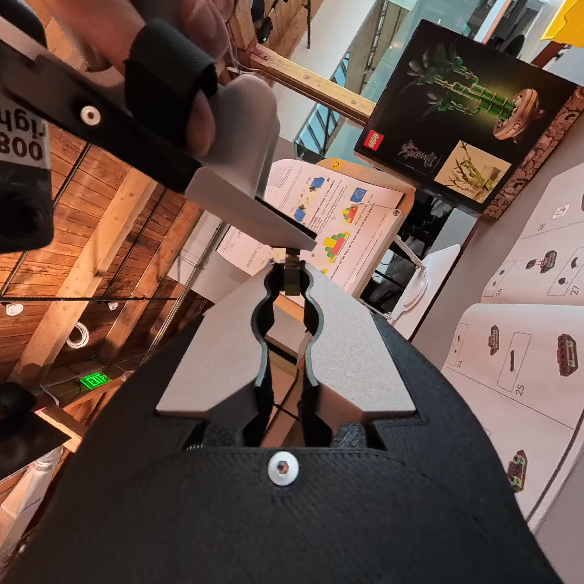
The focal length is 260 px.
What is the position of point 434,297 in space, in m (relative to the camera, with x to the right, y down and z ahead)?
(0.262, 0.010, 0.482)

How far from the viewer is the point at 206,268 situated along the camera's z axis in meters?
4.826

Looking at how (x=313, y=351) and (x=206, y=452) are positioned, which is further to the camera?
(x=313, y=351)

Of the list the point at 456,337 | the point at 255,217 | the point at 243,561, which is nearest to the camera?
the point at 243,561

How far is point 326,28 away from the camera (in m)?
4.182

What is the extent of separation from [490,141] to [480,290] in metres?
0.232

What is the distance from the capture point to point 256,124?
0.365 feet

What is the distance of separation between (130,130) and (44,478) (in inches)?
199.15

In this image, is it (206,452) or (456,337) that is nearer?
(206,452)

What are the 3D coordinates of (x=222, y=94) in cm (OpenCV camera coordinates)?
(-3.0, -8.3, 10.8)

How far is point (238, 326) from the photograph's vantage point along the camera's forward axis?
90 mm

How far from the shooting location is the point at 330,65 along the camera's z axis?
4175 mm

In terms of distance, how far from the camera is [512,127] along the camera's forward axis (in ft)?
1.252

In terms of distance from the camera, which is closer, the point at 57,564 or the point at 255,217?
the point at 57,564

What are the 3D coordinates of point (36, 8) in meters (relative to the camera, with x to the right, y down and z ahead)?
(-1.713, -1.898, 1.692)

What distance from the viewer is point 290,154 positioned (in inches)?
181.66

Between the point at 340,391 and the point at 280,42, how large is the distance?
5.853m

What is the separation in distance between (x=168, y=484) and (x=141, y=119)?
119 mm

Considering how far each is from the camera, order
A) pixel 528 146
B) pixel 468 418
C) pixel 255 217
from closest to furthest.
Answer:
pixel 468 418 → pixel 255 217 → pixel 528 146

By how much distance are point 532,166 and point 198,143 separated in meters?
0.501

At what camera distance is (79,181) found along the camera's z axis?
8.411ft

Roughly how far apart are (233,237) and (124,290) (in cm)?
423.0

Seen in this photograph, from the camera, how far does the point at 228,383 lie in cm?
7.1
